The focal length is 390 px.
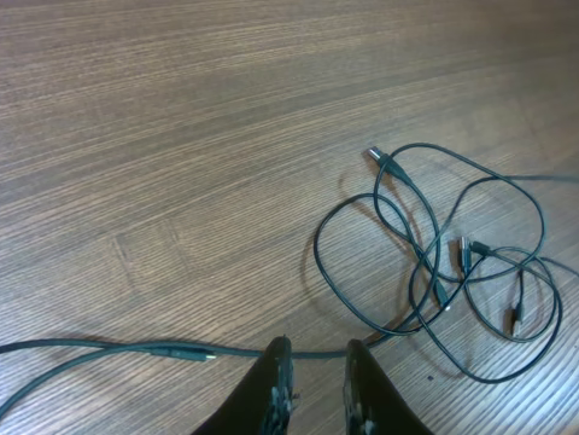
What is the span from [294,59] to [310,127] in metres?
0.071

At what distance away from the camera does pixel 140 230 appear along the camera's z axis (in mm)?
279

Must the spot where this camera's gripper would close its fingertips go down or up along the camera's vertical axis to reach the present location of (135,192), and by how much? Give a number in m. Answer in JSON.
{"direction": "up", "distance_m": 0.051}

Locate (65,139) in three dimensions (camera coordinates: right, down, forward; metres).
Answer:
(-0.153, -0.054, 0.282)

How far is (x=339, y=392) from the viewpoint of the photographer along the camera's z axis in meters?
0.290

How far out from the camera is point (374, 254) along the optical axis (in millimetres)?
335

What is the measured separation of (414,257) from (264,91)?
20.0cm

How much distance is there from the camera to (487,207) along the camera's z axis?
398 millimetres

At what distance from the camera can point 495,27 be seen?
501 millimetres

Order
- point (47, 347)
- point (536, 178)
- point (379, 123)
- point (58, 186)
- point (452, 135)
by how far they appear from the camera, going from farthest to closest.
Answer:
point (536, 178) → point (452, 135) → point (379, 123) → point (58, 186) → point (47, 347)

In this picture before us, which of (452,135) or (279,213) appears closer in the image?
(279,213)

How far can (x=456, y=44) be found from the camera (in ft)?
1.513

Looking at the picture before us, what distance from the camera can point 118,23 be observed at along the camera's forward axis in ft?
1.052

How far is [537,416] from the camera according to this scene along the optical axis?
342mm

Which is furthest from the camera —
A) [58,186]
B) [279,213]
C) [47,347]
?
[279,213]

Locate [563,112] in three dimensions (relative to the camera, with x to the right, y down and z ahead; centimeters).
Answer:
(37.4, -14.2, 49.9)

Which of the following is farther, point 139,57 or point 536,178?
point 536,178

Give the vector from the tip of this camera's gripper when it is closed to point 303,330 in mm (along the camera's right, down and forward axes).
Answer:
(4, 51, 200)

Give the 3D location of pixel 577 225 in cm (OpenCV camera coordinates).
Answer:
(34.6, 1.0, 44.0)

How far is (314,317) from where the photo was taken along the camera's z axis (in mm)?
301

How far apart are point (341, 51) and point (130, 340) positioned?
320 millimetres

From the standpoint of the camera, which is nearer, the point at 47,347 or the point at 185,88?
the point at 47,347

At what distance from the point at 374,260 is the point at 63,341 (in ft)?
0.754

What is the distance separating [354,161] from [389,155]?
4.1cm

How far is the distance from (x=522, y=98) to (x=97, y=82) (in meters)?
0.478

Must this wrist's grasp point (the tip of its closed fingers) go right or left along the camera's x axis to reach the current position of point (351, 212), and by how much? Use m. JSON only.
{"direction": "right", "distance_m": 0.048}

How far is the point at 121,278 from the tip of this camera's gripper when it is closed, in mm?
208
